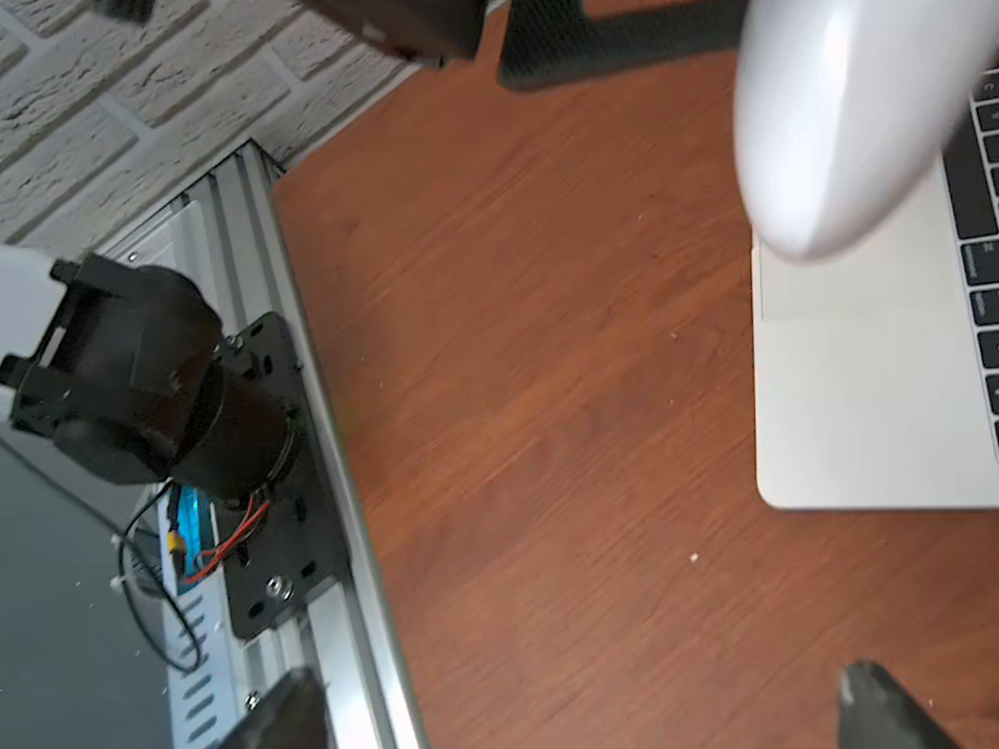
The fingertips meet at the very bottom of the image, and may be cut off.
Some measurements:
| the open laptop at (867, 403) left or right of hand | Right. |
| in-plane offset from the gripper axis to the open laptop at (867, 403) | Right: 12.0 centimetres, then down: 8.3 centimetres. |
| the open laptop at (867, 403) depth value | 30.8 centimetres. |
